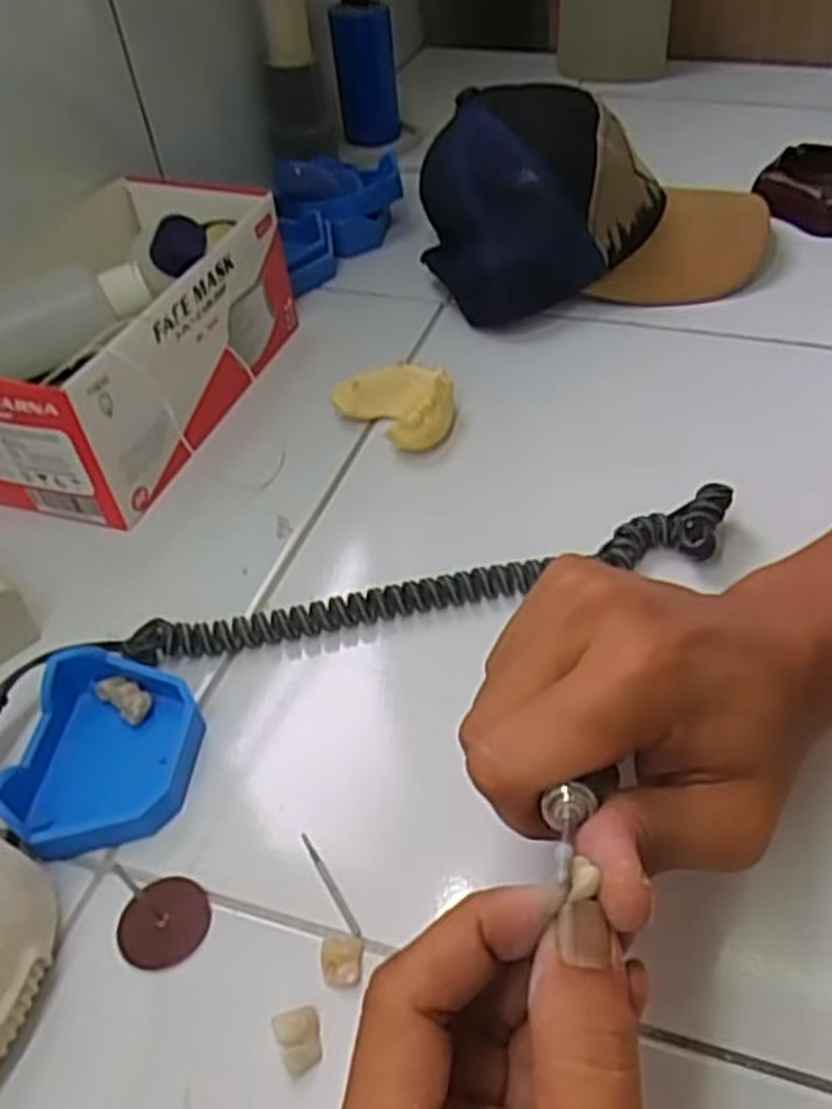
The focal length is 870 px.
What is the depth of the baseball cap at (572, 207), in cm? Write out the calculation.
Edge pixels: (421, 205), (767, 207)
Actual span ~ 22.5 cm
Apparent span = sqrt((767 - 421)**2 + (207 - 205)**2) = 346 px
Distance = focal length * actual span / apparent span = 870 * 22.5 / 346 = 56.6 cm
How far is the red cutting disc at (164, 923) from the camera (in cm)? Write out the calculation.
Edge pixels: (117, 923), (211, 923)
Actual span ~ 3.2 cm
Apparent span = 211 - 117 = 94 px
Distance = focal length * actual span / apparent span = 870 * 3.2 / 94 = 29.6 cm
